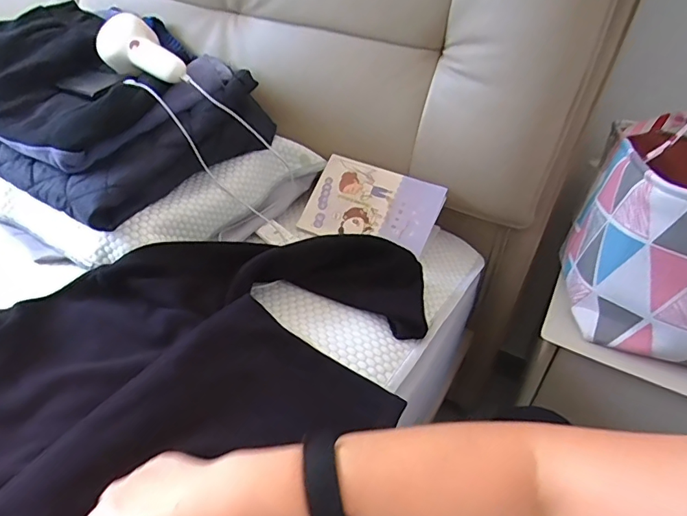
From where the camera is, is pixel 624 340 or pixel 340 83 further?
pixel 340 83

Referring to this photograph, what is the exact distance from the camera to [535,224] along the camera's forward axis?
746mm

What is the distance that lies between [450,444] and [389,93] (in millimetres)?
588

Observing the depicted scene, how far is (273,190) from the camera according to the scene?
2.572ft

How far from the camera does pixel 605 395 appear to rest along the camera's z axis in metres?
0.672

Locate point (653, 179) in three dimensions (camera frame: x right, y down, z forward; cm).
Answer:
(34.8, -8.8, 55.3)

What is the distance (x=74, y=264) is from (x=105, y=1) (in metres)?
0.599

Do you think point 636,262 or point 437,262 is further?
point 437,262

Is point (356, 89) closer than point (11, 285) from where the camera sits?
No

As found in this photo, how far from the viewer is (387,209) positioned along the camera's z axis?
29.97 inches

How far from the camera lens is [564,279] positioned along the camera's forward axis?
72.8cm

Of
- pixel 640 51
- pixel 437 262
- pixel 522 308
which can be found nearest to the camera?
pixel 640 51

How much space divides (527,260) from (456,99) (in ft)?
1.011

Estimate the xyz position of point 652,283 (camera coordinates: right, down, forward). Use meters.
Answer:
(0.362, 0.030, 0.578)

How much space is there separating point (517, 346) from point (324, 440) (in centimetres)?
93.4

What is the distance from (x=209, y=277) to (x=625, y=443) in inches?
17.70

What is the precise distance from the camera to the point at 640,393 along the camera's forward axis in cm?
64.6

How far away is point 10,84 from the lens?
718mm

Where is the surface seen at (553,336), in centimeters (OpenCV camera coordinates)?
(28.4, 10.5, 66.5)

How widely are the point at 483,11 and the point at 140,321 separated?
0.588 meters

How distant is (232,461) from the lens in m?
0.335

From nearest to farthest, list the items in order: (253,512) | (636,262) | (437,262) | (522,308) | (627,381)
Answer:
1. (253,512)
2. (636,262)
3. (627,381)
4. (437,262)
5. (522,308)

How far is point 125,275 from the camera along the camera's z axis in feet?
1.926
